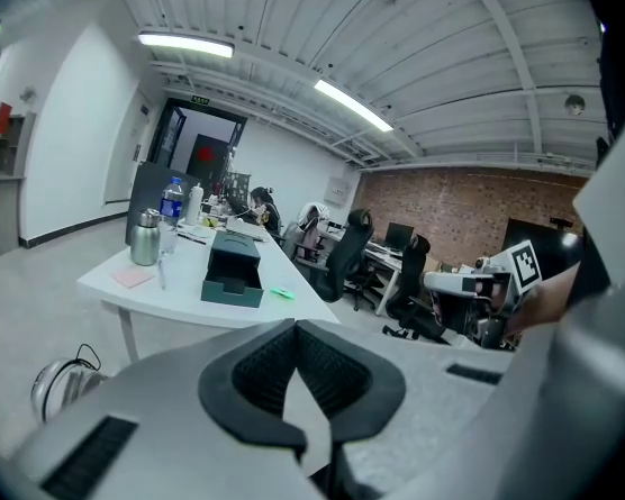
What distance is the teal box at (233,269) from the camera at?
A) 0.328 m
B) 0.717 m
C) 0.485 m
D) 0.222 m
C
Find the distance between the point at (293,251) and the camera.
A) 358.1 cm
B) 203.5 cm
B
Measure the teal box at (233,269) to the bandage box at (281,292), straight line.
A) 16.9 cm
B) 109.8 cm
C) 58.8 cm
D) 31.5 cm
A
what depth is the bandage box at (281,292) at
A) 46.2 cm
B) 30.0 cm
A
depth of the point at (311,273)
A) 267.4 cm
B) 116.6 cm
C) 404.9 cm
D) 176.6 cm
B
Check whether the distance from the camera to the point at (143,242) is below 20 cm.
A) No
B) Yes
A
